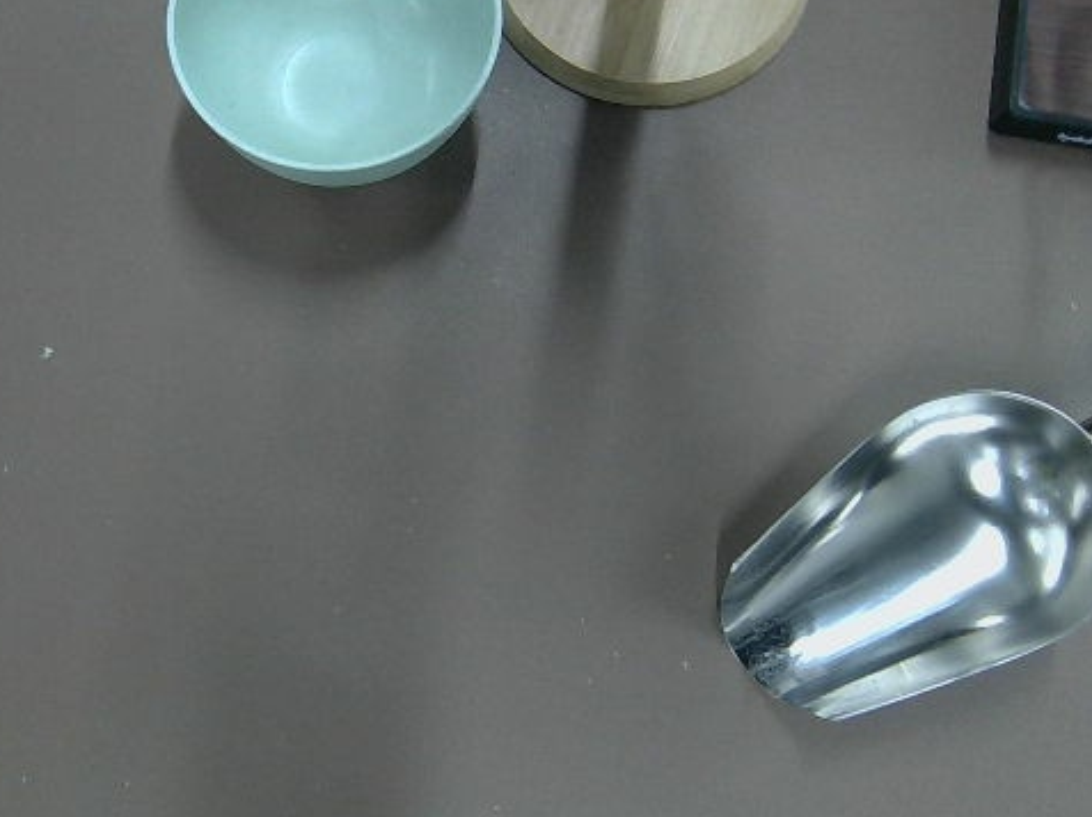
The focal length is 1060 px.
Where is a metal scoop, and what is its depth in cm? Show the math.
Position in the image: (932, 557)
Opposite edges: (895, 418), (986, 670)
Apparent span = sqrt((986 - 895)^2 + (670 - 418)^2) = 268 px
Real span ≈ 9.7 cm
Depth = focal length * real span / apparent span = 1060 * 9.7 / 268 = 38.4 cm
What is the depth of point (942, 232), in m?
0.46
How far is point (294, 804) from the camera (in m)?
0.41
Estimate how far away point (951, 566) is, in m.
0.40
